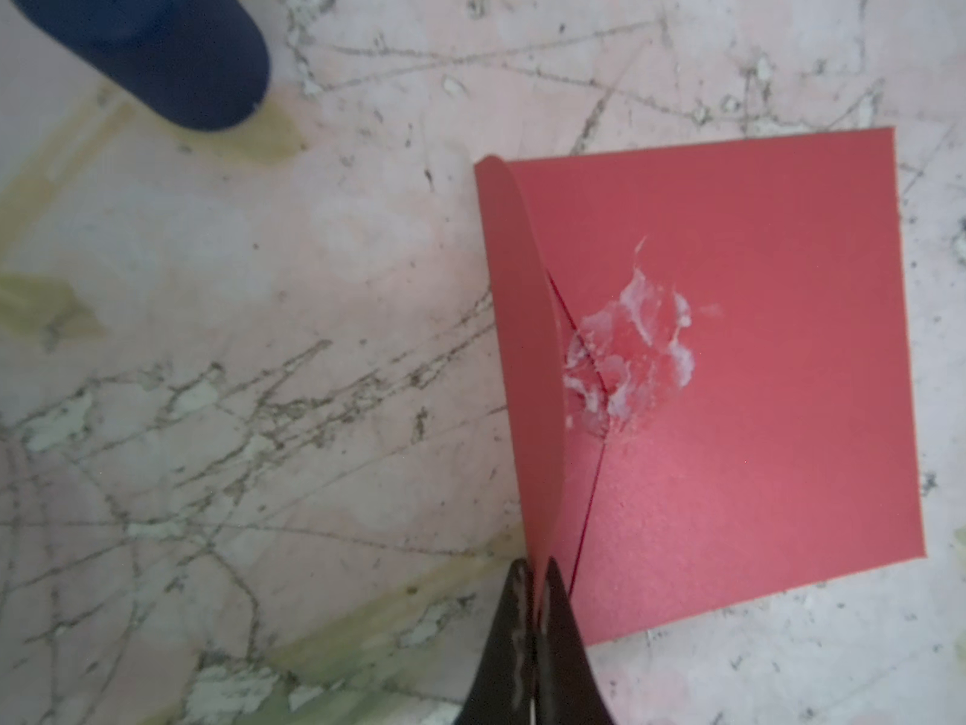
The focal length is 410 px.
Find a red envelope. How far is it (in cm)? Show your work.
Location: (696, 275)
Edge pixels: (684, 147), (719, 607)
Size in pixels = √((719 − 684)² + (607 − 147)²) = 461 px
Actual size ≈ 10.8 cm
Distance from the camera = focal length × actual size / size in pixels = 410 × 10.8 / 461 = 9.6 cm
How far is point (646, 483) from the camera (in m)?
0.10
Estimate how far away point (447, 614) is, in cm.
9.5
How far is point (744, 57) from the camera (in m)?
0.10
